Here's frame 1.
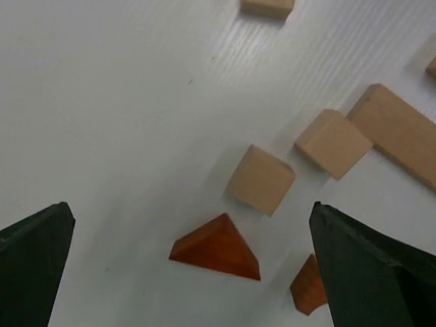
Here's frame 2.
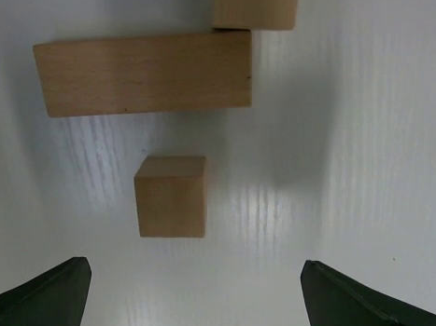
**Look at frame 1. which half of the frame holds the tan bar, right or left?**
right

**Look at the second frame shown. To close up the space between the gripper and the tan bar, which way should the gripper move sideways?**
left

